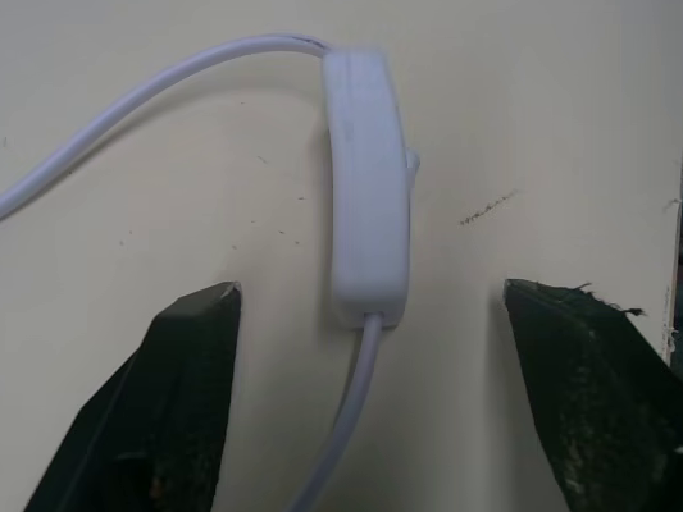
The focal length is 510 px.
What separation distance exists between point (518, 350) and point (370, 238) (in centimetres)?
3.9

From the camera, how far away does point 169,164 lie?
0.13 metres

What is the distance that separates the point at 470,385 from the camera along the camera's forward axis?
103 mm

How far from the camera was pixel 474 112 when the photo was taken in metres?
0.13

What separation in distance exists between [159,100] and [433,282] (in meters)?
0.09

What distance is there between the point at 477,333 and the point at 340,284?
35mm

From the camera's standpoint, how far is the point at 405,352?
0.348 ft

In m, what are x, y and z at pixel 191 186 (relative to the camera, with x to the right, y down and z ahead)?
(-0.037, -0.018, 0.126)

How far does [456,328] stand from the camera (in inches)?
4.27

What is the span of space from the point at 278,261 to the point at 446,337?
41 millimetres

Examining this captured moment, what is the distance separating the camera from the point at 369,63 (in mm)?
106

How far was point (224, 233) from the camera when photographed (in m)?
0.12

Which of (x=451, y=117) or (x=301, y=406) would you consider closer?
(x=301, y=406)

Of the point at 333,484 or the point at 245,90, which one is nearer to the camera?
the point at 333,484

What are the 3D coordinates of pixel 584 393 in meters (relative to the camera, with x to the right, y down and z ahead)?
(0.034, 0.019, 0.071)

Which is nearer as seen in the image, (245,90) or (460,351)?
(460,351)

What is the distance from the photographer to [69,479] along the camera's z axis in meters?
0.06
